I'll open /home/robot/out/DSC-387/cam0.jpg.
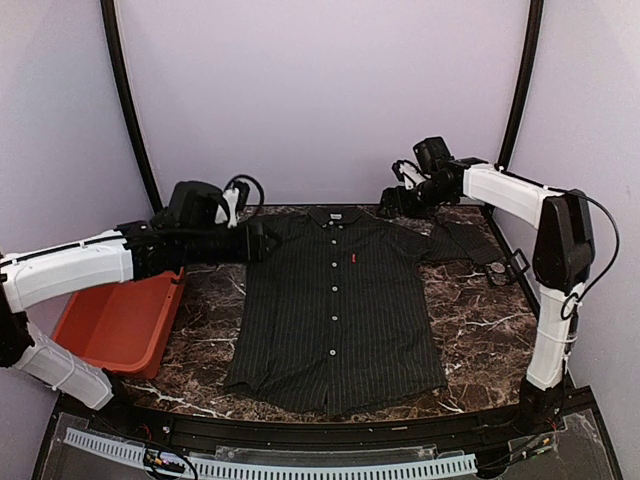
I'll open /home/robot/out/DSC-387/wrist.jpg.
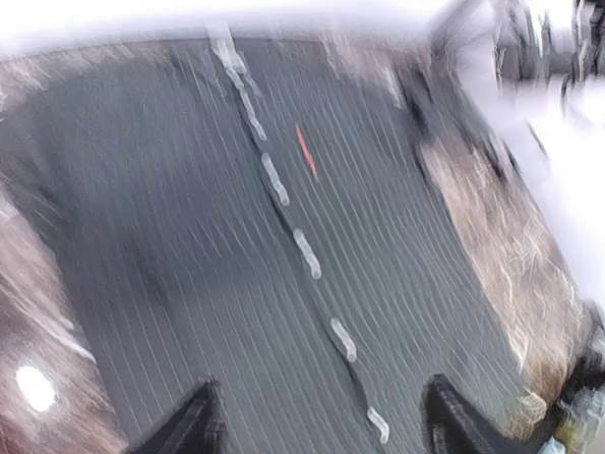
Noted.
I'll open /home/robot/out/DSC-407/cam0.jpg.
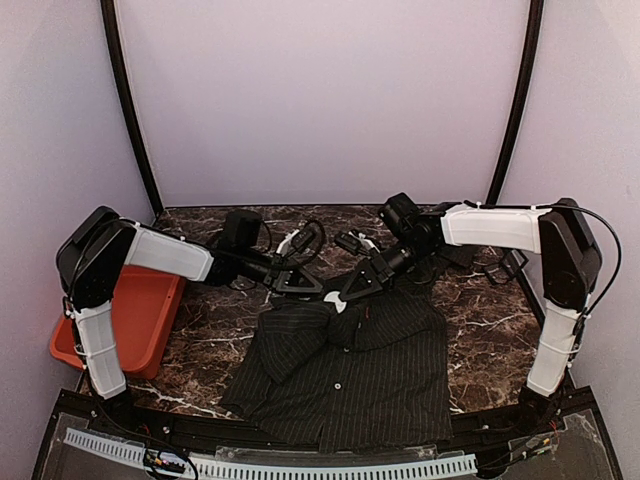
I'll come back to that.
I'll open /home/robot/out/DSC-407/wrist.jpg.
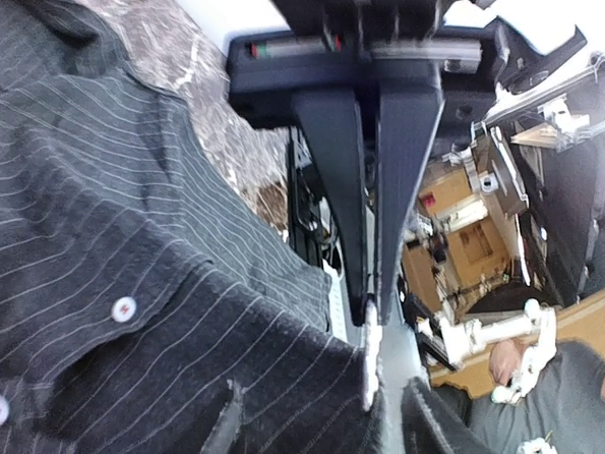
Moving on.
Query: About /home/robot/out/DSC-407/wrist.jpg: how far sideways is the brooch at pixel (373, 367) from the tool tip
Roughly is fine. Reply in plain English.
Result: 16 millimetres to the right, more or less.
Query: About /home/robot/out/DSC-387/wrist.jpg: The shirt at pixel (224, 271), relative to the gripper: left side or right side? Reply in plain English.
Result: Left for the shirt at pixel (224, 271).
